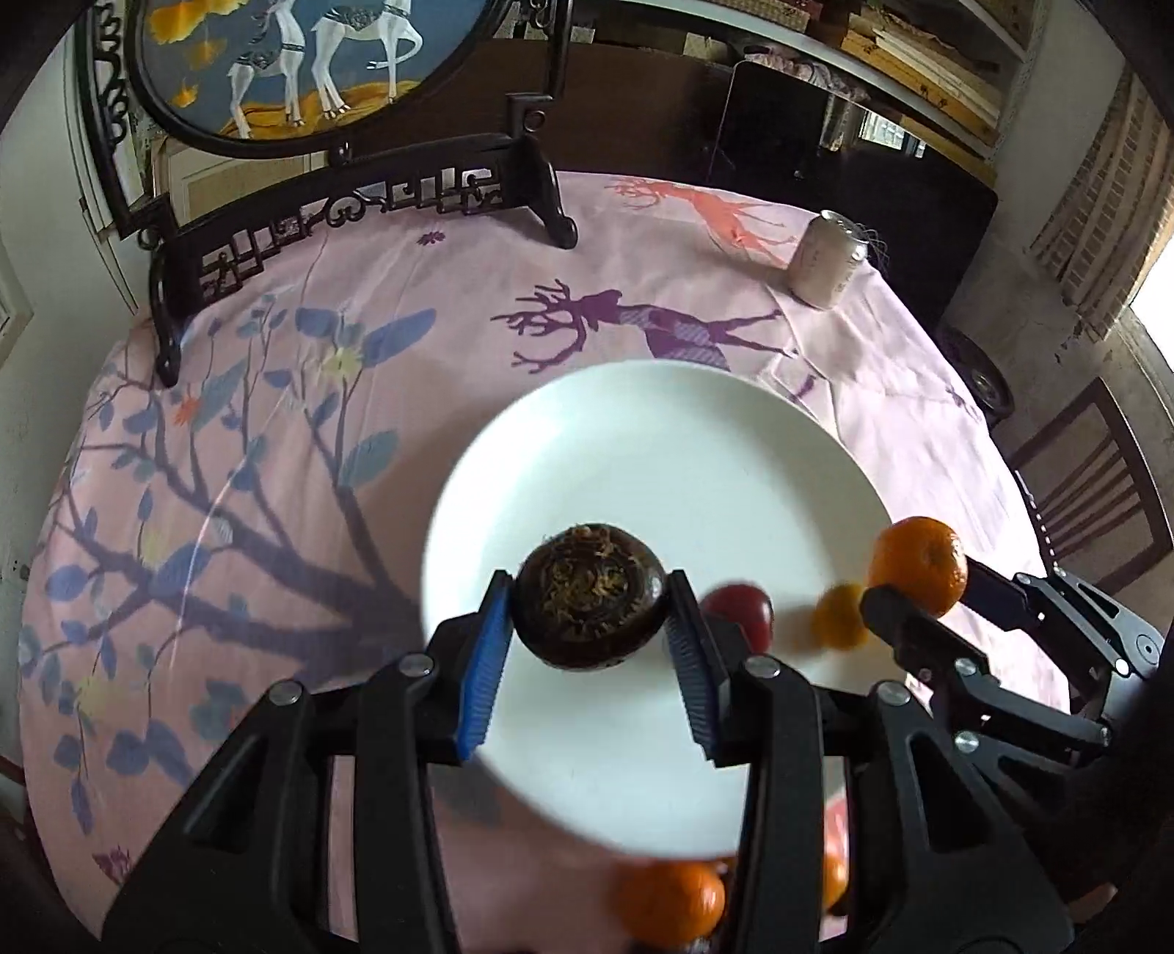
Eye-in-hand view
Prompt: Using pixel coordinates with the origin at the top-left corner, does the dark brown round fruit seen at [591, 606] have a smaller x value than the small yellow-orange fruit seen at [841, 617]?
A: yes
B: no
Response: A

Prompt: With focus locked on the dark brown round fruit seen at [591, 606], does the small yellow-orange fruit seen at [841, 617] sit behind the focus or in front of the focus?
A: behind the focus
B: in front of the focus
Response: A

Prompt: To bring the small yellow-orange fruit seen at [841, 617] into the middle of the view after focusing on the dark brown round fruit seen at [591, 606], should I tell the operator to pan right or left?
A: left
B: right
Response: B

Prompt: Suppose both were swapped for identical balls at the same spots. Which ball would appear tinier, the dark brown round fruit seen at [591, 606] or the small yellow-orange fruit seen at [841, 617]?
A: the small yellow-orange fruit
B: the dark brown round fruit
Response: A

